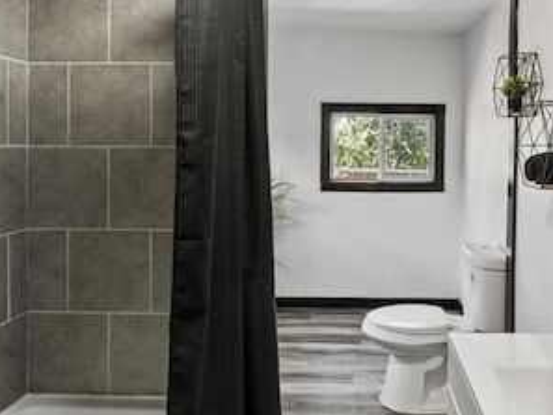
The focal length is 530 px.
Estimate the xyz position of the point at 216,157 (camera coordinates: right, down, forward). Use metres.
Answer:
(-0.15, -0.14, 1.49)

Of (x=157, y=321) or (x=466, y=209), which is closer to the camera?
(x=157, y=321)

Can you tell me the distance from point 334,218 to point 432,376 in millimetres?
1739

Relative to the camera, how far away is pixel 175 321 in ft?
4.80

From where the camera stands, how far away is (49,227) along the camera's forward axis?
217 cm

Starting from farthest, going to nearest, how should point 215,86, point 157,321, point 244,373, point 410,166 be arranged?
1. point 410,166
2. point 157,321
3. point 244,373
4. point 215,86

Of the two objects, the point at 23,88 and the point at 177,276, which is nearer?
the point at 177,276

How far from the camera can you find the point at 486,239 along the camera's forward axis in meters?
3.24

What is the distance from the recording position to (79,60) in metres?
2.06

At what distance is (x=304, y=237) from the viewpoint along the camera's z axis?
443 cm

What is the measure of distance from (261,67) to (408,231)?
2.75m

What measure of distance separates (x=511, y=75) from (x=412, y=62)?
1.72 meters

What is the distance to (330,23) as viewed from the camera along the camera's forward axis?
12.8 feet

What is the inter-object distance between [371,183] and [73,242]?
2.65 m

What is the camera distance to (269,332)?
6.17ft

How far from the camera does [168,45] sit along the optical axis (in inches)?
78.5

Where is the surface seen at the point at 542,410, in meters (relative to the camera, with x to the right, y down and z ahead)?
(0.67, 0.50, 1.30)

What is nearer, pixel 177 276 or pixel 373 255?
pixel 177 276

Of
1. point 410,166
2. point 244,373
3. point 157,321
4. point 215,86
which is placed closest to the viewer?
point 215,86

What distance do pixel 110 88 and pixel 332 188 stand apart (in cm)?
255

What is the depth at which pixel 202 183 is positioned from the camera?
4.60ft

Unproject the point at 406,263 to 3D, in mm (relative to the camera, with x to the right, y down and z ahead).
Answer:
(1082, 447, 4309)

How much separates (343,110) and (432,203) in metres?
1.06
